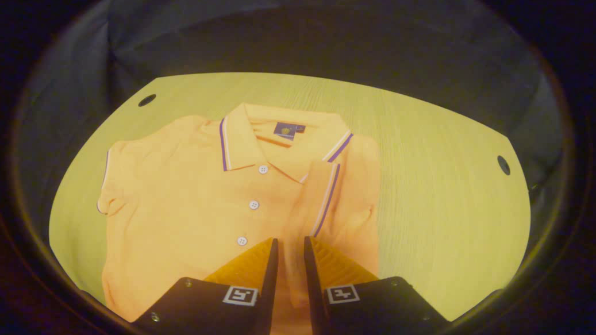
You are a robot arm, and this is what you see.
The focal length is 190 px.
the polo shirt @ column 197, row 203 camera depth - 160 mm
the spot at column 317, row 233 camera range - 145 mm
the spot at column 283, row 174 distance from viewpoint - 185 mm
